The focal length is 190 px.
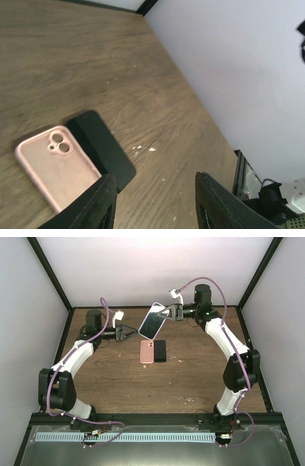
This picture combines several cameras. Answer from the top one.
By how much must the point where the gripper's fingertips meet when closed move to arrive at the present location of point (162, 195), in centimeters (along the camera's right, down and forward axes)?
(1.5, 12.9, 28.7)

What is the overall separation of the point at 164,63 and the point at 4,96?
20.51 inches

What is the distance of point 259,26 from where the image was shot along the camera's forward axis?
63.4 cm

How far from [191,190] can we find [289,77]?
0.529m

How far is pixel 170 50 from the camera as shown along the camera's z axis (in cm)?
80.1

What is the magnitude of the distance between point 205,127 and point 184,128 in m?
0.141

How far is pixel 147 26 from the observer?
734mm

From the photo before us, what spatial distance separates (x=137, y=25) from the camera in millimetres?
677

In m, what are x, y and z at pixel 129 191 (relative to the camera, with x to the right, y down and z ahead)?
(-0.044, 0.134, 0.332)

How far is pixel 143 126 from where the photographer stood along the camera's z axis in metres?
0.441

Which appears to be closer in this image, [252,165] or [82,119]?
[82,119]

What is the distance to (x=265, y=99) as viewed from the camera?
2.304 ft

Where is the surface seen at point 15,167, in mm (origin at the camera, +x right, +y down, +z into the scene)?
(-174, 65, 232)

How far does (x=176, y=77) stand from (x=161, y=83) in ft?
0.402

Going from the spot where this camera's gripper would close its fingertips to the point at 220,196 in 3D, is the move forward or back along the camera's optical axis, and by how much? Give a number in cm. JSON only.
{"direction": "back", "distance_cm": 2.9}

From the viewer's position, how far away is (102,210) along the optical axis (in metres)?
0.072

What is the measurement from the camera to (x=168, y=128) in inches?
20.10

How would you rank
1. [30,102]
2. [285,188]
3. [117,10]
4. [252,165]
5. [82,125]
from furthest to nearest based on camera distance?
[252,165] → [117,10] → [285,188] → [82,125] → [30,102]

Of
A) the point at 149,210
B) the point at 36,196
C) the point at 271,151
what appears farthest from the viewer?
the point at 271,151

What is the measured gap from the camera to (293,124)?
2.264 ft

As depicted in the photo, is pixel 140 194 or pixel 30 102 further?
pixel 140 194

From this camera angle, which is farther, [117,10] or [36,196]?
[117,10]

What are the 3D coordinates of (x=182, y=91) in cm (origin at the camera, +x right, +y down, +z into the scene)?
(10.3, -8.8, 68.1)

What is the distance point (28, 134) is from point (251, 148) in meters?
0.804

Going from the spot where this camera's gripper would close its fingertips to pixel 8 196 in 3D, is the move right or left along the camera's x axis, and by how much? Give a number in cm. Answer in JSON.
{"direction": "left", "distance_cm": 17.0}

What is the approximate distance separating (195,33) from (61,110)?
616mm

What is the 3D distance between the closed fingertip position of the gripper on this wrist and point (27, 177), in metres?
0.219
